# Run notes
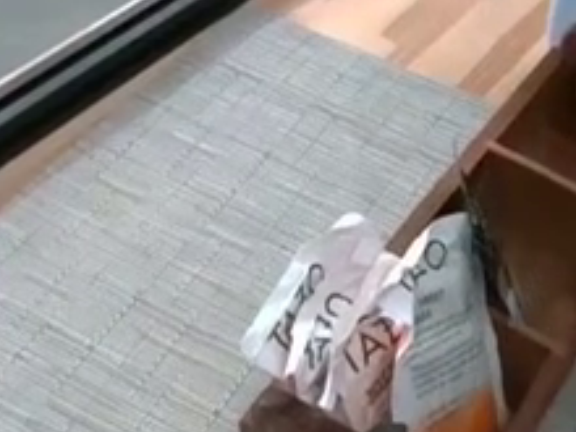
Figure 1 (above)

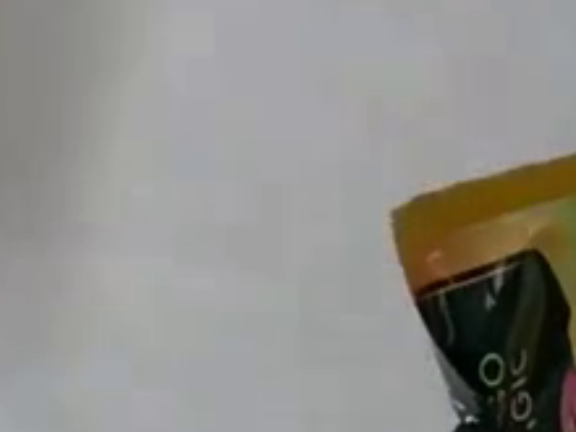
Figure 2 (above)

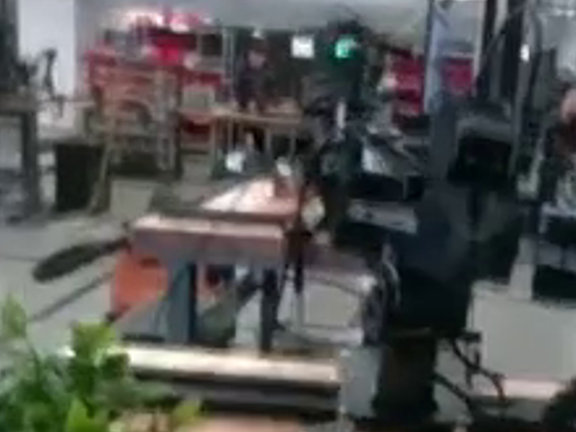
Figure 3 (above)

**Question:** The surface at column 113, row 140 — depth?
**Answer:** Approximately 502.0 centimeters.

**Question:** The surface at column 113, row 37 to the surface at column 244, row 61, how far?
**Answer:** Straight line: 74.3 centimeters.

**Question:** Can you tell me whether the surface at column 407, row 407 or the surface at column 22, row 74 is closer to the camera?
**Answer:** The surface at column 407, row 407, by the look of it.

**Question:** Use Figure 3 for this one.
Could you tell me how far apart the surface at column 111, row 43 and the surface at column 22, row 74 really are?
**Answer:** Looks like 54.7 centimeters.

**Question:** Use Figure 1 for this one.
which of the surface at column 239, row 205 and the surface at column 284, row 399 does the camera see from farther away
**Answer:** The surface at column 239, row 205, I'd say.

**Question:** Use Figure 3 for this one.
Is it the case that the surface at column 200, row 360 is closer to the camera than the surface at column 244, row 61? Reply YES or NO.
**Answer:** YES

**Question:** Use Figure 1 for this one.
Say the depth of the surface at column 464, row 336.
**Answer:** Roughly 25.9 centimeters.

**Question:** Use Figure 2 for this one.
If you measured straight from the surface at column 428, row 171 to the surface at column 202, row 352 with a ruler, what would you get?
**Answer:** 6.6 centimeters or so.

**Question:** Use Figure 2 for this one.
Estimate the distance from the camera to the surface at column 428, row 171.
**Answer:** 18.7 centimeters.

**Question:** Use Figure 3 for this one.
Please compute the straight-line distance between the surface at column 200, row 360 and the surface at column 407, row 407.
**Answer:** I'd say 25.0 centimeters.

